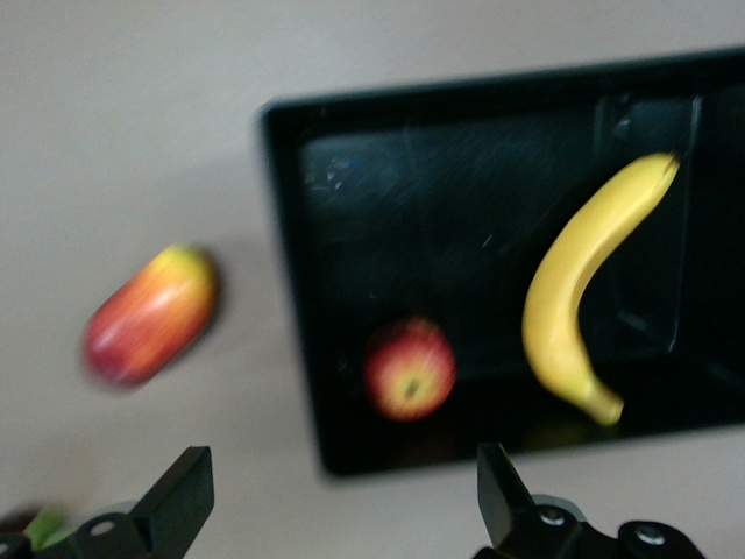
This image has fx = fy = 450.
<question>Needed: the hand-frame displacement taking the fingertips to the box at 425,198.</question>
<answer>The move is 48 mm to the right, 112 mm up and 194 mm forward.</answer>
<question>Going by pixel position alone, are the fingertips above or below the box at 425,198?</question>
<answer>The fingertips appear below the box at 425,198 in the image.</answer>
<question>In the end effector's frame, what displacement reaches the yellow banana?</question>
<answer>To get to the yellow banana: 189 mm to the right, 110 mm up and 166 mm forward.</answer>
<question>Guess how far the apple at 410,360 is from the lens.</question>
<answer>About 321 mm.</answer>
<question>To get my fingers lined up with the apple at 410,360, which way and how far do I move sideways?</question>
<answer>Estimate: 34 mm to the right.</answer>
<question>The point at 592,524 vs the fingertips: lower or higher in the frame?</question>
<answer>The point at 592,524 is lower in the frame.</answer>
